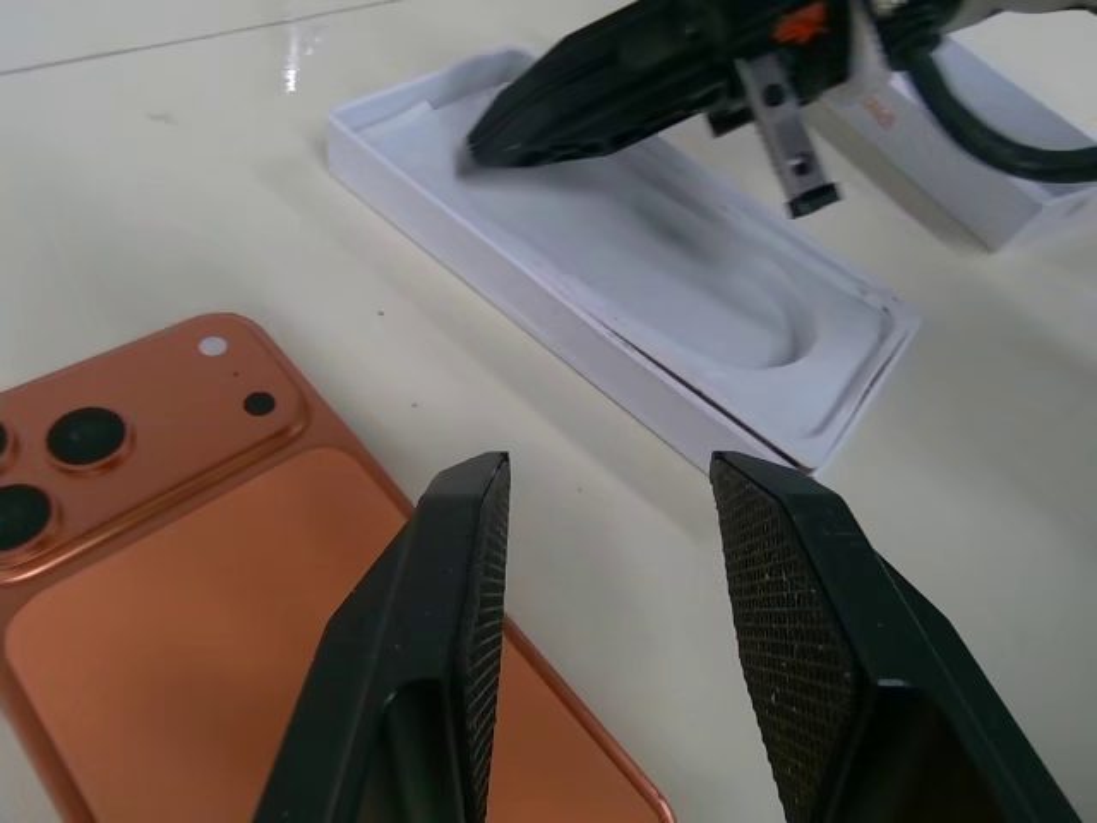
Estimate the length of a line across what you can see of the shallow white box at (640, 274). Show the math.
Actual size ≈ 18.2 cm
Edge pixels: (376, 94), (854, 421)
Apparent size = √((854 − 376)² + (421 − 94)²) = 579 px
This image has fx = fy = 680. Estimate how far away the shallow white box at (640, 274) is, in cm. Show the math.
Depth = focal length × actual size / apparent size = 680 × 18.2 / 579 = 21.4 cm
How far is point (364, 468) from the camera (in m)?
0.15
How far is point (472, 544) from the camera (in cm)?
7.2
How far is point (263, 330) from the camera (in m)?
0.17
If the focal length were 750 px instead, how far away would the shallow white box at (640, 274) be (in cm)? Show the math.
Depth = focal length × actual size / apparent size = 750 × 18.2 / 579 = 23.6 cm
